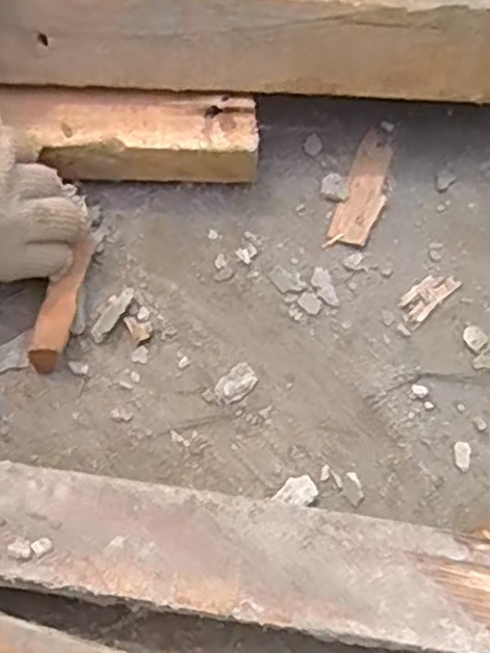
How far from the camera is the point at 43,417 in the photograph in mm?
456

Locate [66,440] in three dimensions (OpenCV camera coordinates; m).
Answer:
(-0.110, 0.070, 0.450)

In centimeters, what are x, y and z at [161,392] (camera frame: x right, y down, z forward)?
(-5.2, 4.2, 46.3)

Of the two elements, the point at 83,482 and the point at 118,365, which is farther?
the point at 118,365

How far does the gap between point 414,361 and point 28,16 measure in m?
0.318

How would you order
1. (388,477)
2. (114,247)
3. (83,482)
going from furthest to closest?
(114,247), (388,477), (83,482)

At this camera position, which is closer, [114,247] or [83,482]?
[83,482]

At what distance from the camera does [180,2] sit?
458 mm

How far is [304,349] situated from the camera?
478mm

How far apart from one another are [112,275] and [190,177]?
86 millimetres

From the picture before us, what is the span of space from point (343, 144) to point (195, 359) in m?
0.195

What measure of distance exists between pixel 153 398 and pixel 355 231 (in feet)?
0.590

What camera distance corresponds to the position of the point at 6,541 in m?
0.367

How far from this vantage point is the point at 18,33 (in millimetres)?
463

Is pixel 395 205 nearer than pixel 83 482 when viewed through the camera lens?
No

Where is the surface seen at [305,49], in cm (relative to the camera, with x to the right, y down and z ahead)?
(3.7, -17.0, 47.0)

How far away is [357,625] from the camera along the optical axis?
34.8 centimetres

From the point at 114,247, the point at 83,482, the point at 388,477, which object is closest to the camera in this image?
the point at 83,482

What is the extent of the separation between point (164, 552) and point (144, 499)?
0.095ft

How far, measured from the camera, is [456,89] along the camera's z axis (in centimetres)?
48.7

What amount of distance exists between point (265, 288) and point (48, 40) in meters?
0.203

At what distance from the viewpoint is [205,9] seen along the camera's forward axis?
45.9 cm

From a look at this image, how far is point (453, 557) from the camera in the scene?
35.9 cm
